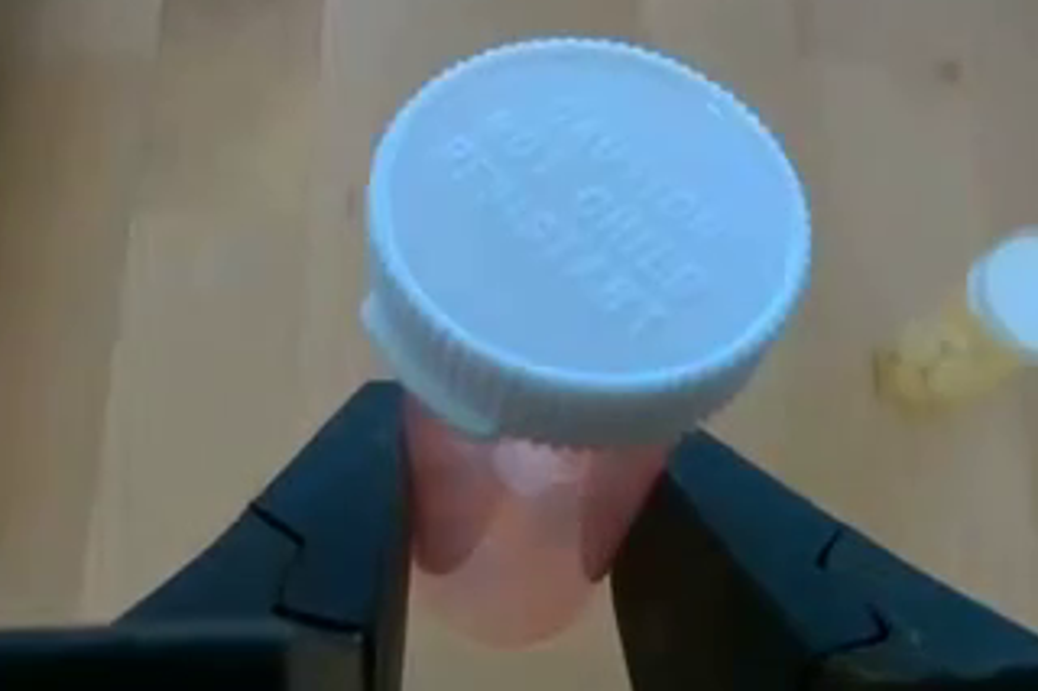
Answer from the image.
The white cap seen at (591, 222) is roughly 0.028 m across.
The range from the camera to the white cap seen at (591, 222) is 0.069 m.
